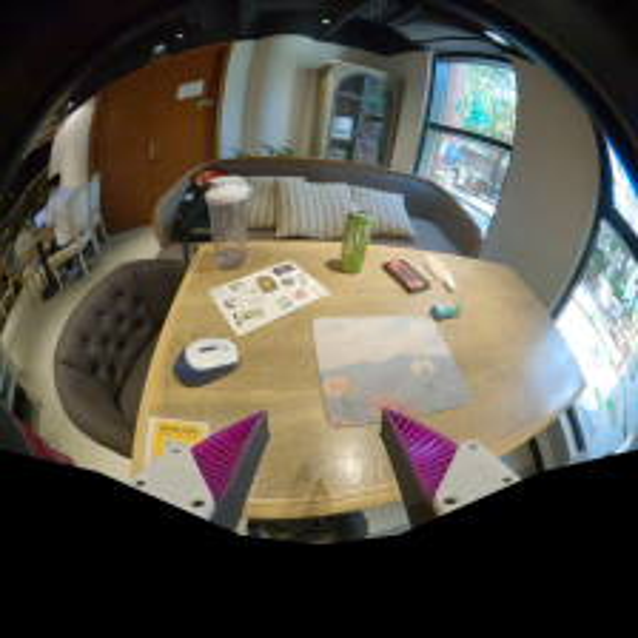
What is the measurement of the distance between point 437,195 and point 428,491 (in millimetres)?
1808

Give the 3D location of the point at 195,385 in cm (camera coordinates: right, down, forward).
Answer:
(-18.8, 10.2, 33.5)

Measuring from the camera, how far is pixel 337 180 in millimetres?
1403

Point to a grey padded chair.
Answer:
(103,337)

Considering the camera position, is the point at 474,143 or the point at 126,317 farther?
the point at 474,143

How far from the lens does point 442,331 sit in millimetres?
477

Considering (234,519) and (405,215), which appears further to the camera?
(405,215)

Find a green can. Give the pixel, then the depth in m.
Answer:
[354,246], 0.540 m

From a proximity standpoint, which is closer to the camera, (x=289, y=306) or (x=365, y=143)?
(x=289, y=306)

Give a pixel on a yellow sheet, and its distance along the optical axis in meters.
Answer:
(175, 434), 0.276 meters

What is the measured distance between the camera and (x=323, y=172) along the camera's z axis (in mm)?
1379

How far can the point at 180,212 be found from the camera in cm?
110.6

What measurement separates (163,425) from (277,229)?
1080 millimetres

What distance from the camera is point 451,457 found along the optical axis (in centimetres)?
8.6

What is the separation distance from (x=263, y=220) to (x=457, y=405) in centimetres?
122.9

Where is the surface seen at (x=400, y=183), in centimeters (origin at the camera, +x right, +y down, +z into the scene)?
(53.8, -89.9, 142.8)

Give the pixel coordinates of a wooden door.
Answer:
(149,121)

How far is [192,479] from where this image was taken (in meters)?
0.07

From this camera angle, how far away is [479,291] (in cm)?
61.4

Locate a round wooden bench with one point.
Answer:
(508,348)

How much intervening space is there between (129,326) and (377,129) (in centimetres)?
285.3

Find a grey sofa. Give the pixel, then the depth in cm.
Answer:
(340, 175), 139.1 cm

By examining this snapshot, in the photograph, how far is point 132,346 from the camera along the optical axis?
64.2cm
